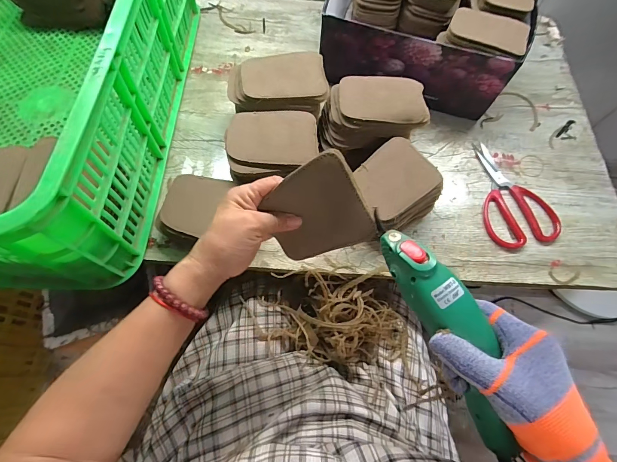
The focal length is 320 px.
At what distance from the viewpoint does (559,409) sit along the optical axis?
0.22 m

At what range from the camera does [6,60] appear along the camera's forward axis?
578mm

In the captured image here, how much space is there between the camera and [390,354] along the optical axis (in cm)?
46.6

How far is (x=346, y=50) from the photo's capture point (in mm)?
534

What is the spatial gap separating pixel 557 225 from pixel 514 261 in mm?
98

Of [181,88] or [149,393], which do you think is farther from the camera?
[181,88]

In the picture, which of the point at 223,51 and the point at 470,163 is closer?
the point at 470,163

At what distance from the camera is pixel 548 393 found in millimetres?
219

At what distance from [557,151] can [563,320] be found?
26.92 inches

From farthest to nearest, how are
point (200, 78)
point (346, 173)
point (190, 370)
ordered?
1. point (200, 78)
2. point (190, 370)
3. point (346, 173)

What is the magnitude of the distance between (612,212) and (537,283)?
198 mm

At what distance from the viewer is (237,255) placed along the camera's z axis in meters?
0.30

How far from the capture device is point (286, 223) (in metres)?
0.33

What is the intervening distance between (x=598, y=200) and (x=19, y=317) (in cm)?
121.4

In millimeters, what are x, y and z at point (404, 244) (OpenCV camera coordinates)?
(80, 11, 268)

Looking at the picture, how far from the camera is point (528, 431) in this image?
0.736 feet

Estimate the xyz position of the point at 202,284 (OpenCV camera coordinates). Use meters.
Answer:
(-0.099, 0.050, 0.301)

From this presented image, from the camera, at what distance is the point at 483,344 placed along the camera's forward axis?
0.25 meters

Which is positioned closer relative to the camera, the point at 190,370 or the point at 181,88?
the point at 190,370

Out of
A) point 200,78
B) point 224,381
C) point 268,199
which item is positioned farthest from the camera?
point 200,78

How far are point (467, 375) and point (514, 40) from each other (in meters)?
0.51

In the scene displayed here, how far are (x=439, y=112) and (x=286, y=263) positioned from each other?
38.9cm

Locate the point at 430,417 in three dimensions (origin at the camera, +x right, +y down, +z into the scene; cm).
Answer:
(16.3, 25.1, 43.1)
